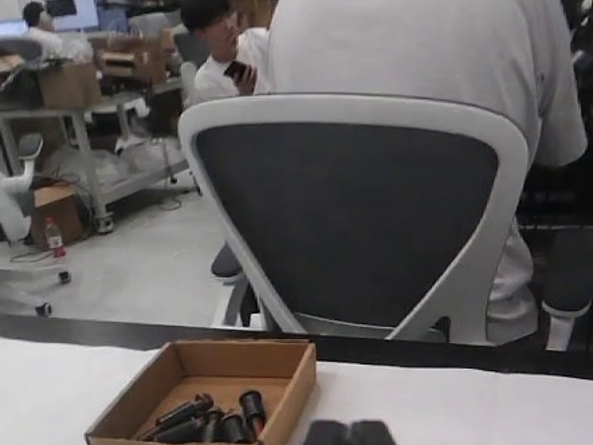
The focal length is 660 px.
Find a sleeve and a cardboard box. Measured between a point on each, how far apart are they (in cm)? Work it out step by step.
Sleeve: at (561, 136), depth ≈ 106.5 cm
Cardboard box: at (70, 85), depth ≈ 326.4 cm
Difference in the image plane ≈ 186.8 cm
Depth difference = 326.4 − 106.5 = 219.9 cm
Total distance = √(difference in the image plane² + depth difference²) = √(186.8² + 219.9²) = 288.5 cm
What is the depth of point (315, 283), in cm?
97.2
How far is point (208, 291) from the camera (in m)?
2.54
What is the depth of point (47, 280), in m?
2.79
